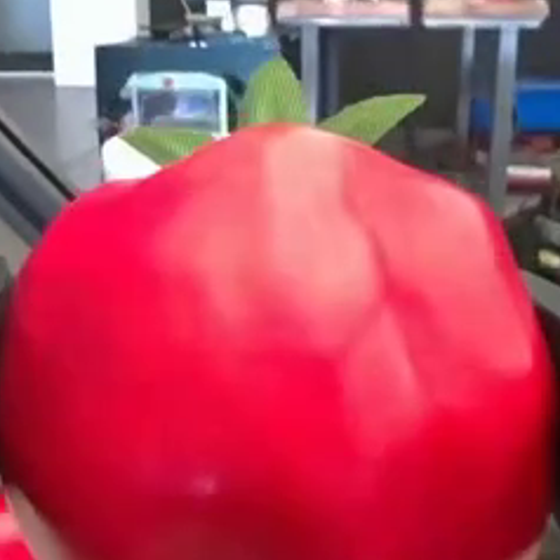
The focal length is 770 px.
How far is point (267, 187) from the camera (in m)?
0.09
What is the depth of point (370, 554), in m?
0.07
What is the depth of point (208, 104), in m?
2.14
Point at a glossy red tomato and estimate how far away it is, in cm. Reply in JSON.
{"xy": [278, 377], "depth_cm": 7.4}
